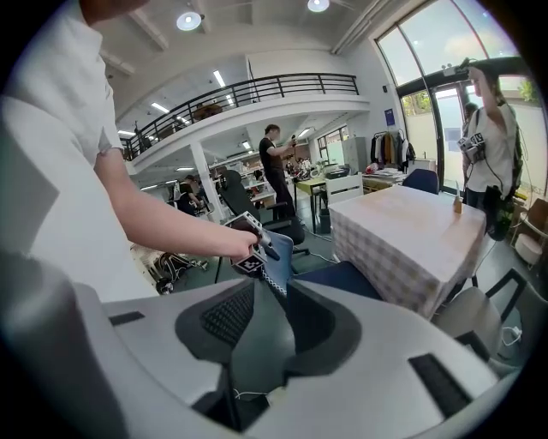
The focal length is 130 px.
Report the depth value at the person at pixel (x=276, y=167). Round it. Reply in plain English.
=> Close to 171 cm.
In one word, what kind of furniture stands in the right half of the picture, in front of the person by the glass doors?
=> Table
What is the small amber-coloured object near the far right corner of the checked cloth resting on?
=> The cloth-covered table
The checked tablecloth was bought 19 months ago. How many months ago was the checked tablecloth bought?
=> The checked tablecloth was bought 19 months ago.
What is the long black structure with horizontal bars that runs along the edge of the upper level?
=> It is a railing along the balcony.
